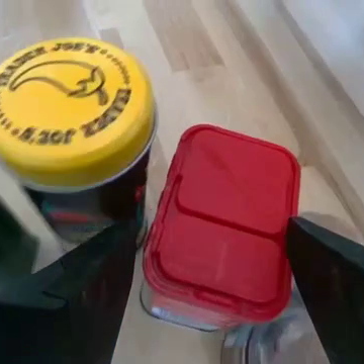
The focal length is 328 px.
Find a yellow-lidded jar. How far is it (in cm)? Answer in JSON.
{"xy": [68, 109], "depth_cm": 8.0}
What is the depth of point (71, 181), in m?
0.081
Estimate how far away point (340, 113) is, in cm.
23.8
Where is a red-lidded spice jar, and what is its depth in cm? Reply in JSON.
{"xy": [221, 221], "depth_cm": 10.3}
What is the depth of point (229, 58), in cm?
24.9
